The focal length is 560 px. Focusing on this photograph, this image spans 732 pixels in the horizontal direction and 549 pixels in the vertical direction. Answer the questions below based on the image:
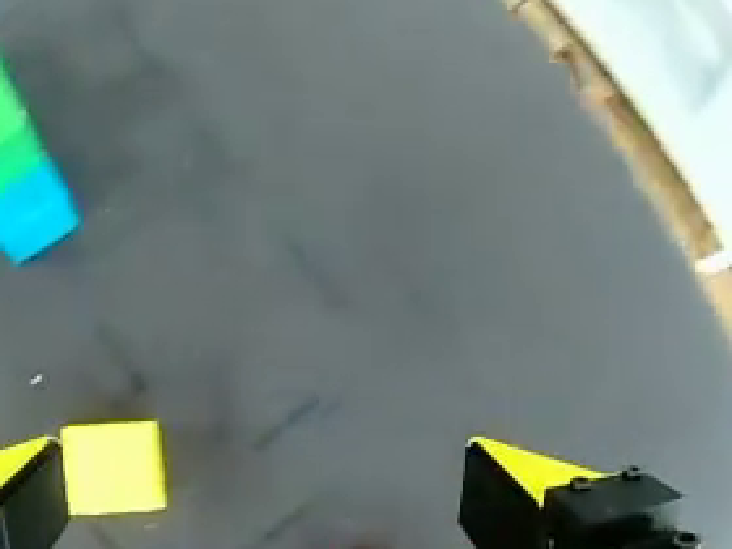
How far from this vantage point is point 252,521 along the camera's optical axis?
19.6cm

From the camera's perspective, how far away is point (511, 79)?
302mm

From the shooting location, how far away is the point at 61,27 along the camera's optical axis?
0.730 ft

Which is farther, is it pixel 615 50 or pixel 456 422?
pixel 615 50

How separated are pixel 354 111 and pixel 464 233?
7.9 cm

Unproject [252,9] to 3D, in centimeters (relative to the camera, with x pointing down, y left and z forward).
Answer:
(-13.8, 5.6, 25.9)

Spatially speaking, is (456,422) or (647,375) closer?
(456,422)

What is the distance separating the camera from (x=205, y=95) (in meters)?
0.237

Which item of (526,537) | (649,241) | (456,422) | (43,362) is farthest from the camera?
(649,241)

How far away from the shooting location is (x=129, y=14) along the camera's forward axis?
0.776ft

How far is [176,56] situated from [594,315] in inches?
9.77

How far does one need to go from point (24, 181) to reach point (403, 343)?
0.166 meters

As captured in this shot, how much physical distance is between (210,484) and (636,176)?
0.296m

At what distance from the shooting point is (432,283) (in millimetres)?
249

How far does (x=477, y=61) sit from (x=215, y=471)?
252 millimetres

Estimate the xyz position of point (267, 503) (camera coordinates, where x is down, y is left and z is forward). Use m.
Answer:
(0.090, 0.036, 0.200)

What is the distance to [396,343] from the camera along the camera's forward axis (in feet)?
0.772

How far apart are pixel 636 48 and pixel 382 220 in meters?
1.380

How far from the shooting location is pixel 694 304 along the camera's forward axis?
0.307 metres

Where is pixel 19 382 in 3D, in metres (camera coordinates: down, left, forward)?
(0.044, 0.131, 0.180)

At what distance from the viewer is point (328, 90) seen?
25.9 centimetres

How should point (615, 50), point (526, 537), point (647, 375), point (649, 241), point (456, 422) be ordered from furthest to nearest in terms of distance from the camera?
point (615, 50) → point (649, 241) → point (647, 375) → point (456, 422) → point (526, 537)

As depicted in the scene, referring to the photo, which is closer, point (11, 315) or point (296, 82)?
point (11, 315)
